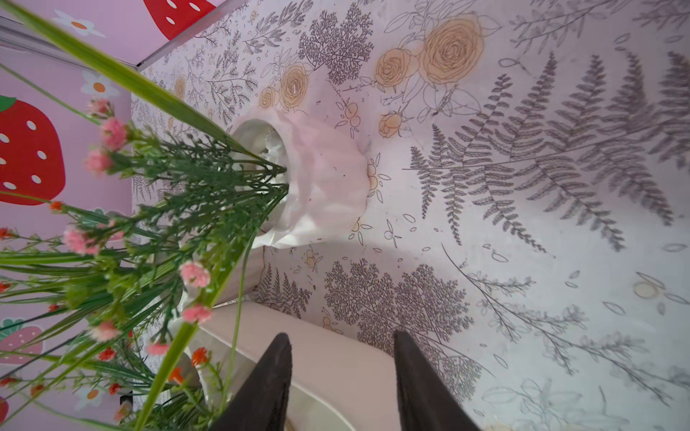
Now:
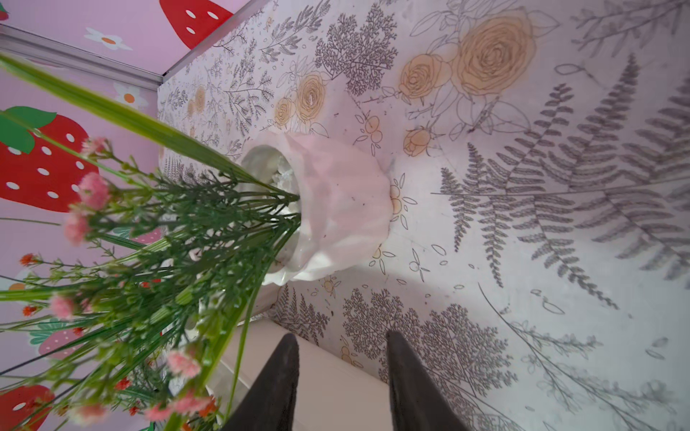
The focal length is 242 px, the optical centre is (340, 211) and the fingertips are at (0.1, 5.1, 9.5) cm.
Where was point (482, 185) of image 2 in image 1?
[444, 160]
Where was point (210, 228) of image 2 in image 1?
[206, 188]
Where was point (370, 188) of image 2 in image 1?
[350, 164]
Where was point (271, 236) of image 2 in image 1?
[261, 200]
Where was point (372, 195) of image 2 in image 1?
[351, 169]
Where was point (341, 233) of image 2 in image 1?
[324, 200]
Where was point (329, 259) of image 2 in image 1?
[314, 223]
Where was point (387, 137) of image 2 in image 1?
[364, 122]
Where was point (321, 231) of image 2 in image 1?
[307, 195]
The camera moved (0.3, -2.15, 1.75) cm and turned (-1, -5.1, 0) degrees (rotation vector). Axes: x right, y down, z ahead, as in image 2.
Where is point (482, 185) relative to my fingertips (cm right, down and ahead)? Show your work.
Same point in image 1: (444, 160)
Lens distortion: small, but non-square pixels can throw off triangulation
Depth by eye ≈ 14.0 cm
Right of the camera = (x - centre x) * depth / focal length = (482 - 340) * 14.0 / 242 = 8.2 cm
Down from the camera = (y - centre y) * depth / focal length = (185 - 211) * 14.0 / 242 = -1.5 cm
From the fingertips = (right, down, depth) - fingertips = (8.2, -1.5, 14.0) - (0.1, 5.1, 9.5) = (8.1, -6.6, 4.5) cm
Would the fingertips close on that exact spot? no
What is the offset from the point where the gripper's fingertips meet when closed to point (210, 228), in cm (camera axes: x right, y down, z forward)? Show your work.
Same point in image 1: (206, 188)
Lens distortion: small
With the camera's turn undone = (206, 188) rotated by (1, 5.1, 0) degrees = (233, 185)
Disparity in y = 185 - 228 = -43 px
Pixels from centre = 185 - 211 = -26 px
Depth = (focal length * move down - pixels from centre * move ahead) / disparity = (242 * (-2.15) - (-26) * 1.75) / (-43) = (-520.3 - (-45.5)) / (-43) = -474.8 / (-43) = 11.0 cm
Right of the camera = (x - centre x) * depth / focal length = (210 - 340) * 11.0 / 242 = -5.9 cm
Down from the camera = (y - centre y) * depth / focal length = (228 - 211) * 11.0 / 242 = 0.8 cm
From the fingertips = (right, down, depth) - fingertips = (-5.9, 0.8, 11.0) - (0.1, 5.1, 9.5) = (-6.0, -4.3, 1.5) cm
Would the fingertips close on that exact spot? no
